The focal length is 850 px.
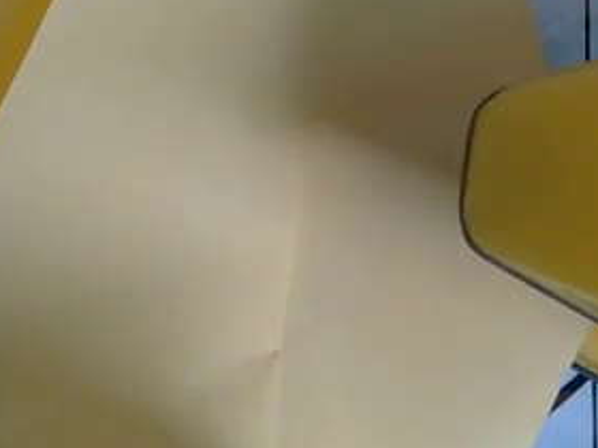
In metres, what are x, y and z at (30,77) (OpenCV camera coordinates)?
(-0.025, -0.013, 0.076)

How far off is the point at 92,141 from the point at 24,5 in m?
0.01

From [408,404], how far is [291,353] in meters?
0.02

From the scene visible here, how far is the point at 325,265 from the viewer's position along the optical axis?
0.355ft

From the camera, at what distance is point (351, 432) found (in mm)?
113

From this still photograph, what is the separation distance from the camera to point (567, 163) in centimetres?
7.6

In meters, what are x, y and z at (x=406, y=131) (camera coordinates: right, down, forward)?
(0.014, -0.012, 0.113)

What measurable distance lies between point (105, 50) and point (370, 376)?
0.06 metres

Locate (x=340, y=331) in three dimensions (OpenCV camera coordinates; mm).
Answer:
(5, 14, 111)

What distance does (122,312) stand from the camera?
0.08m

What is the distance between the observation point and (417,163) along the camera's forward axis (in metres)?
0.11

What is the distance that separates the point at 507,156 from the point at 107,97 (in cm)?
3.8

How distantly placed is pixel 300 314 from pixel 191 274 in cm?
2.0

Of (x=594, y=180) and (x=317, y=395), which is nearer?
(x=594, y=180)

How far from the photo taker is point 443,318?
0.401ft

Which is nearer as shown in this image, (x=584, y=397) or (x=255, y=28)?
(x=255, y=28)

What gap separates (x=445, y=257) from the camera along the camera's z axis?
0.12 meters

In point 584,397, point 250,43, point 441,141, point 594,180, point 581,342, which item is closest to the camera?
point 594,180

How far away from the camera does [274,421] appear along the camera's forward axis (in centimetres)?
10.3

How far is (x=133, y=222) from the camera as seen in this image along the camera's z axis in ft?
0.28

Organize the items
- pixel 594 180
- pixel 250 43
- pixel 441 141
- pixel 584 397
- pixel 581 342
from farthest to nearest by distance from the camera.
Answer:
pixel 584 397
pixel 581 342
pixel 441 141
pixel 250 43
pixel 594 180

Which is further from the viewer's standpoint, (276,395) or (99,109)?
(276,395)
